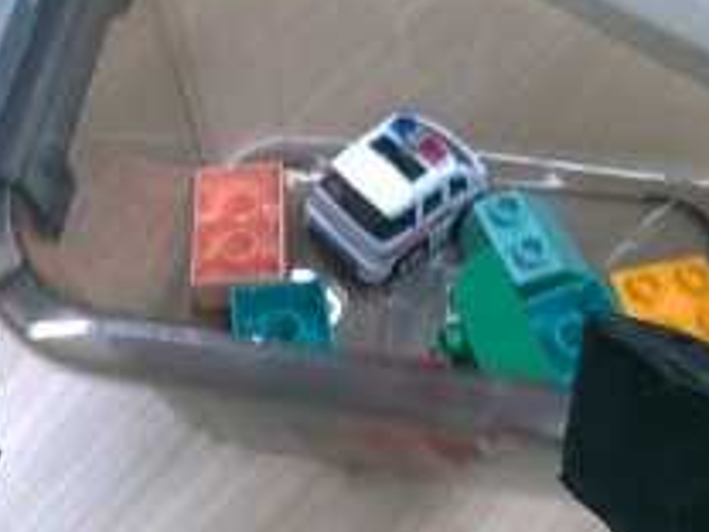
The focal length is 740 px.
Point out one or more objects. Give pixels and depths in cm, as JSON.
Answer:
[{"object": "yellow brick", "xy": [686, 294], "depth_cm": 25.5}, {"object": "car", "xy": [397, 192], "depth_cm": 24.4}, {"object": "orange brick", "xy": [236, 230], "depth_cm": 25.7}]

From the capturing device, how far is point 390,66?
1.066 ft

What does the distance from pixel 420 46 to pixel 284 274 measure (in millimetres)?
135

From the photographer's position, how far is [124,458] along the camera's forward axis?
24.1cm

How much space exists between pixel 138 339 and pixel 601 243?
20.7 centimetres

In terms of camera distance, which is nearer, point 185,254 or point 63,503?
point 63,503

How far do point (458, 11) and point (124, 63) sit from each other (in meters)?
0.186

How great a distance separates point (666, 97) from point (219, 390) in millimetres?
259

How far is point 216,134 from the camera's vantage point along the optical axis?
283 millimetres

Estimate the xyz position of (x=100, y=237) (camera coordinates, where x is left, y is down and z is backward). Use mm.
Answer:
(66, -8, -184)

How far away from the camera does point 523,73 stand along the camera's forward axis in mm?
326

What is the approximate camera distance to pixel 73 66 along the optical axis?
16.7 cm

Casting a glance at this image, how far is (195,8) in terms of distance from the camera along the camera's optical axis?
23.7cm

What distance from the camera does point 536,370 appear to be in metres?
0.227

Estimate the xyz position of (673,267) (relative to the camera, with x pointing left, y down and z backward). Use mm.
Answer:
(-99, 1, -260)

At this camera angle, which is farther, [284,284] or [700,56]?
[700,56]

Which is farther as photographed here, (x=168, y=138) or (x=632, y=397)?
(x=168, y=138)

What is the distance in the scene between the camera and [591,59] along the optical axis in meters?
0.331
